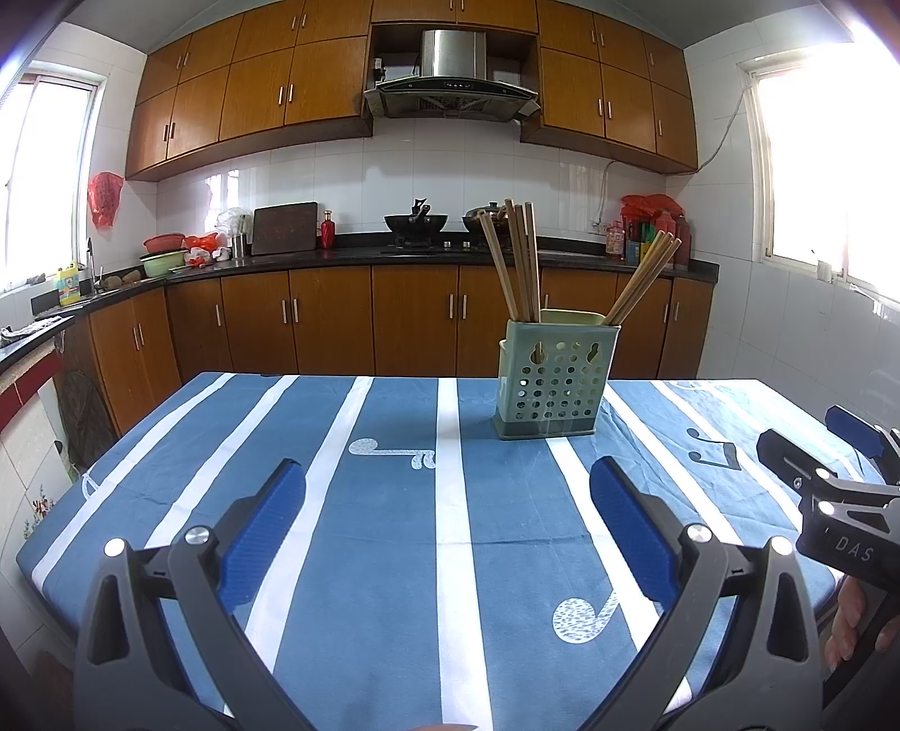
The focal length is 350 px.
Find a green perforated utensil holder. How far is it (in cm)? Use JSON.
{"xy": [554, 361], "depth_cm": 37.0}
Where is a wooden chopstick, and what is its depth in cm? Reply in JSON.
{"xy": [495, 252], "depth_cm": 29.9}
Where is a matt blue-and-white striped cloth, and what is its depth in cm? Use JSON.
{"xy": [448, 574], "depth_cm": 22.7}
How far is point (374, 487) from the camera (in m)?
0.318
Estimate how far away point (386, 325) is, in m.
1.533
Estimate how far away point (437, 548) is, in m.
0.251
